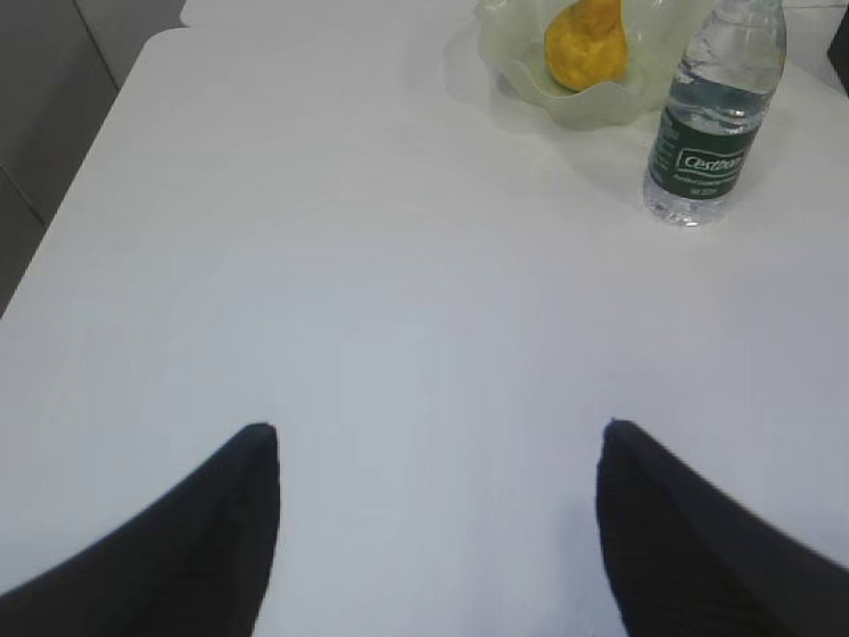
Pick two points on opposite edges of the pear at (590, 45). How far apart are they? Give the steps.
Actual size ~ 6.5 cm
Edges: (545, 45), (626, 45)
Size in the image = 626 - 545 = 81 px
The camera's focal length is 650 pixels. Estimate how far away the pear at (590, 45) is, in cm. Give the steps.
Distance = focal length * actual size / size in the image = 650 * 6.5 / 81 = 52.2 cm
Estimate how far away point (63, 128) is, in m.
1.20
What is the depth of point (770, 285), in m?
0.43
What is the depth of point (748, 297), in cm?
42.5
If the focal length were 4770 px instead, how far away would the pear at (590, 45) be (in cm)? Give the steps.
Distance = focal length * actual size / size in the image = 4770 * 6.5 / 81 = 382.8 cm
